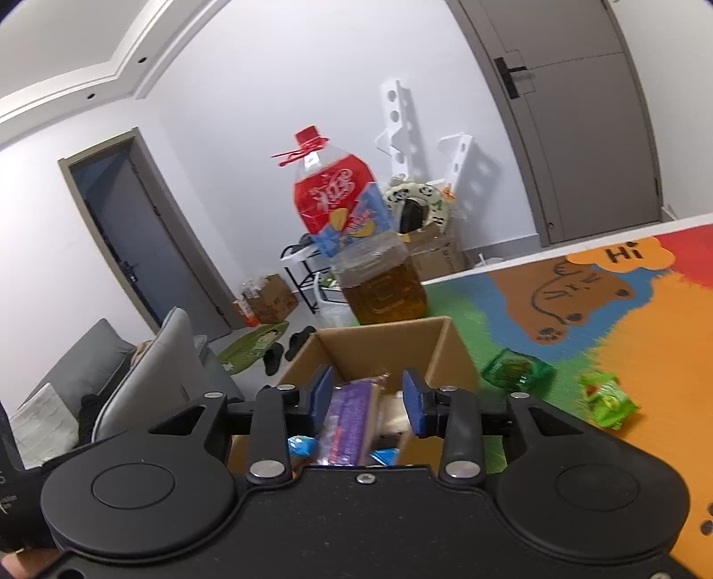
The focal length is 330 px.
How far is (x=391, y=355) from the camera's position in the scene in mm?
309

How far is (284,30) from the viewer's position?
1.468 metres

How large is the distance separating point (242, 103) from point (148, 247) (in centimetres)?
152.0

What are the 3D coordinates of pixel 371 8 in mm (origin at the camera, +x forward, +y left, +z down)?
(1283, -31, -1517)

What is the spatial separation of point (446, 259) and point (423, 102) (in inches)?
33.52

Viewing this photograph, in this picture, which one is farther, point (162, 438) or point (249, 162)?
point (249, 162)

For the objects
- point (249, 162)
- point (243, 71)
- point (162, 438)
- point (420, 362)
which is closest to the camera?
point (162, 438)

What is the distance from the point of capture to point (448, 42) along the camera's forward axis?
129.5 centimetres

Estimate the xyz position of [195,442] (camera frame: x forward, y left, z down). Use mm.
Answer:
(62, 38, 33)

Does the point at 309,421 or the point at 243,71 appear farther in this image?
the point at 243,71

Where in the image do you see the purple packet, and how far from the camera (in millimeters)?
[350, 419], 255 millimeters

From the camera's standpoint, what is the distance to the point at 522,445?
6.6 centimetres

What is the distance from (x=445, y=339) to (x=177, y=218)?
2680 millimetres

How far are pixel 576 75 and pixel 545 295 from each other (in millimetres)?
1576

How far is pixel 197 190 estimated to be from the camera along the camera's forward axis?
2.362 meters

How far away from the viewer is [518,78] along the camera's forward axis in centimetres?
127.6

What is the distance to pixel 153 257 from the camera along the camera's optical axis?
2.492m

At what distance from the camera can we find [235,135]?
6.508ft

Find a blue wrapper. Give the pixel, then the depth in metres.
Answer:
(301,446), 0.229 metres

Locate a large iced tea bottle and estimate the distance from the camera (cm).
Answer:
[361,250], 41.0 cm
